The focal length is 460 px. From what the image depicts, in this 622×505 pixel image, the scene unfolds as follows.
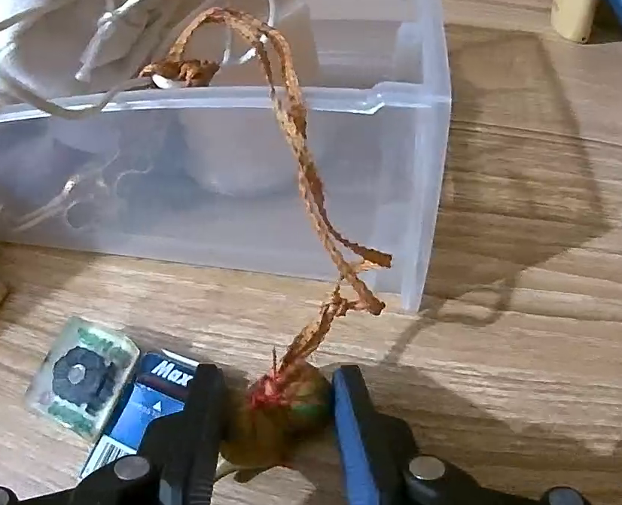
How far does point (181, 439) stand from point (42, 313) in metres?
0.106

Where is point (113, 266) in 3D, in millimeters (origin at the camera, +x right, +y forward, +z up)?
(-75, 165, -5)

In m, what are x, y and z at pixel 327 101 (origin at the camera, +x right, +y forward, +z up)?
(0.004, 0.088, 0.030)

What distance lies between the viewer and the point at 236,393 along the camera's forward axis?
0.420 ft

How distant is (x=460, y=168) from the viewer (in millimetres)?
180

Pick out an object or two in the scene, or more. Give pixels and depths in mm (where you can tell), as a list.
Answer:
- small olive-brown charm [281,418]: 109 mm
- clear plastic bin [160,211]
- clear button-cell pack [81,376]
- blue battery box [145,414]

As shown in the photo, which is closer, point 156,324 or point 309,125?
point 309,125

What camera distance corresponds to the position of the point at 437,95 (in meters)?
0.082

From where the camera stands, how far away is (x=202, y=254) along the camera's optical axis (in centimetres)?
15.2

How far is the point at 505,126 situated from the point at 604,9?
16.3 cm

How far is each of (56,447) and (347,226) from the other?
0.112 metres

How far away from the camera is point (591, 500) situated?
0.322 feet

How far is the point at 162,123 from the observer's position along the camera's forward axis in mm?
102

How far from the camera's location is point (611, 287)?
138 millimetres

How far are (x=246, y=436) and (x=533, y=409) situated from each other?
8.1cm

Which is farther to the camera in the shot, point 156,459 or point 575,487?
point 575,487

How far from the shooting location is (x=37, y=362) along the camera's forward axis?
140mm

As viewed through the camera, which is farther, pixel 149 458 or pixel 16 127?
pixel 16 127
